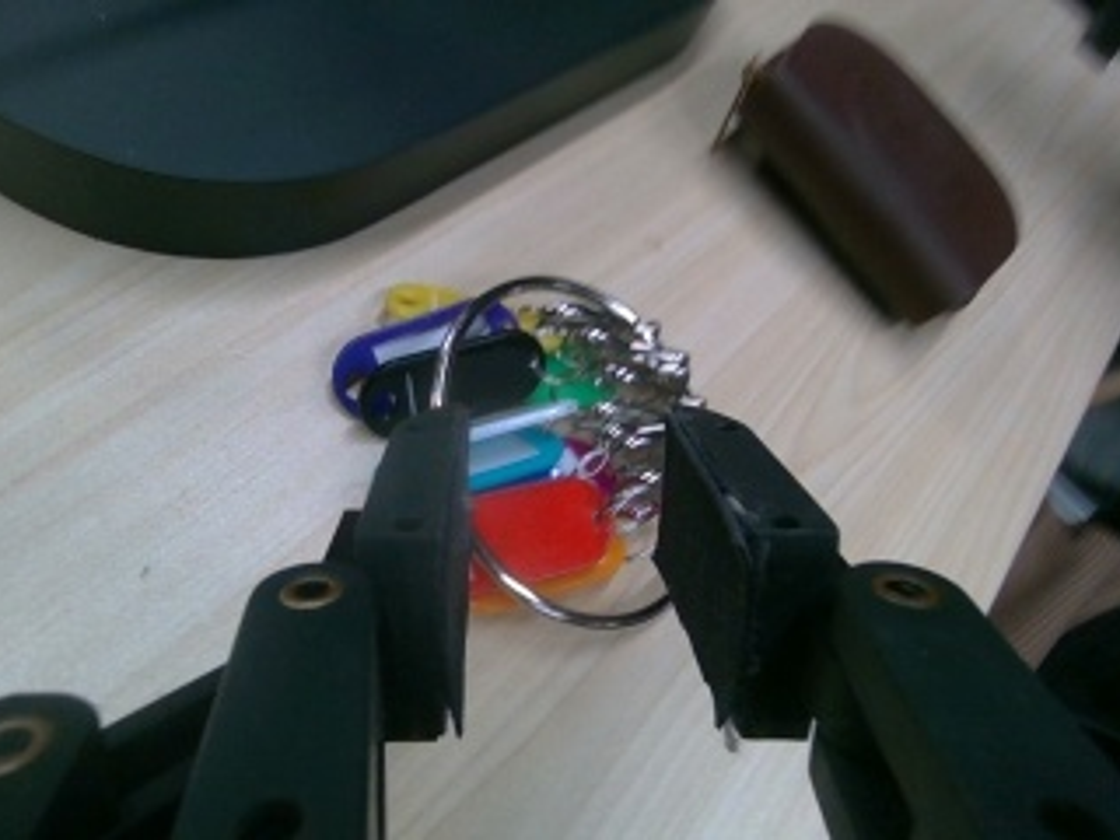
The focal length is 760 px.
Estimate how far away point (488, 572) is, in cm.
16.3
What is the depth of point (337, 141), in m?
0.215
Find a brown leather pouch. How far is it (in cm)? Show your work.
Position in the image: (883, 169)
Endpoints: (767, 61), (984, 279)
Size in pixels = √((984 - 767)² + (279 - 61)²) = 308 px
True size ≈ 10.0 cm
Depth = focal length · true size / size in pixels = 760 · 10.0 / 308 = 24.7 cm
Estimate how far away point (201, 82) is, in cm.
20.7
